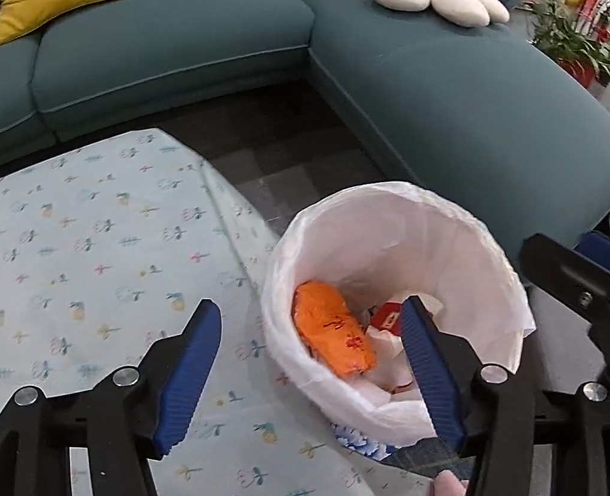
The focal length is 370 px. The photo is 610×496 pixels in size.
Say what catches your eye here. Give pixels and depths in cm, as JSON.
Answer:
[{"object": "teal corner sofa", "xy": [200, 17], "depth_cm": 69.1}, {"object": "white bag", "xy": [456, 225], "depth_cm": 38.4}, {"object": "floral cloth", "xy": [27, 273], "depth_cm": 29.9}, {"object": "orange wrapper", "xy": [337, 333], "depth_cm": 42.0}]

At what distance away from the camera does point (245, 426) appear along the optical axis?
0.265 meters

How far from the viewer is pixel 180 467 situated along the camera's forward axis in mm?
239

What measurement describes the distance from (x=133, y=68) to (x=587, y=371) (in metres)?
1.077

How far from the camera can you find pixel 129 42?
2.077 feet

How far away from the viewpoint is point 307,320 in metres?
0.422

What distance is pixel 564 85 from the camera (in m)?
0.724

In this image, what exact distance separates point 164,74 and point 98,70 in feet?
0.497

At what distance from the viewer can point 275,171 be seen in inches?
39.35

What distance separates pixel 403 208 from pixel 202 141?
0.796 m

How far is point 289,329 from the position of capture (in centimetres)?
27.7

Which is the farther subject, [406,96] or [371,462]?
[406,96]

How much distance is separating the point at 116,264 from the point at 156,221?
0.204ft

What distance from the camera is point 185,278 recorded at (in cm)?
32.6

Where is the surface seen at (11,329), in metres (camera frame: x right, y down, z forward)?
(-0.281, 0.089, 0.266)

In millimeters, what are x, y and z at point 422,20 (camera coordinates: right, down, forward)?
(289, -547, 739)

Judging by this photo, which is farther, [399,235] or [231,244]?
[399,235]

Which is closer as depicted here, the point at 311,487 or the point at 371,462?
the point at 311,487
